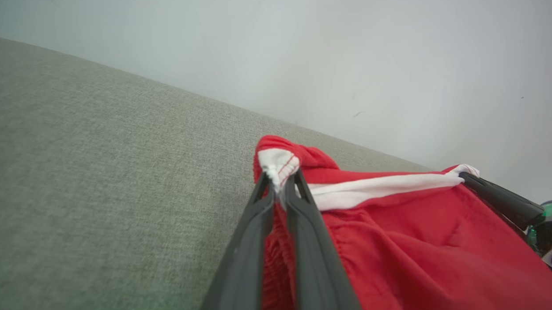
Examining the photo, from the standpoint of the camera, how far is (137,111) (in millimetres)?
147

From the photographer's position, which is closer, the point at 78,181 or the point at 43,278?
the point at 43,278

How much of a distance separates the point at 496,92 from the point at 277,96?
523 mm

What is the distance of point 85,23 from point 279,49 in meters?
0.309

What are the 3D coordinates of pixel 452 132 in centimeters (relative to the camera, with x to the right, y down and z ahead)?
(45.9, -6.0, 54.6)

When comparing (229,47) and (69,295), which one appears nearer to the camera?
(69,295)

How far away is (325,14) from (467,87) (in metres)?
0.377

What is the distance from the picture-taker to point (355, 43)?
40.6 centimetres

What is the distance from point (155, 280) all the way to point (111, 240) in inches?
0.95

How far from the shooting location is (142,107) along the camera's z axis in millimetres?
153

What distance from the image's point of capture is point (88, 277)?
7.0 centimetres

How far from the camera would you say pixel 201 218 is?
4.15 inches

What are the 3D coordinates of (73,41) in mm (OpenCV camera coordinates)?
(-324, -183, 335)

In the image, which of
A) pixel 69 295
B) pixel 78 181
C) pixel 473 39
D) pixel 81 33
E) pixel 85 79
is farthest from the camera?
pixel 473 39

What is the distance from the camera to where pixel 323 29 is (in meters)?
0.387

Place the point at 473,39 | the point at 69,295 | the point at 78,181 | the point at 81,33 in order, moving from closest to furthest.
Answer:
the point at 69,295 → the point at 78,181 → the point at 81,33 → the point at 473,39

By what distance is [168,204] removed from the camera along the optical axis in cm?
10.3

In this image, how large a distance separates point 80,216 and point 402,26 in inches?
20.27

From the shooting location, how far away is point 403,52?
425 millimetres

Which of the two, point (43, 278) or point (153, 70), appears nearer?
point (43, 278)

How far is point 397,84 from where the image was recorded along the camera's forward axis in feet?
1.511

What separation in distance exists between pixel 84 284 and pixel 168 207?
4.1cm

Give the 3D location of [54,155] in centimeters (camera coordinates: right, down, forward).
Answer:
(-10.3, 0.0, 9.6)
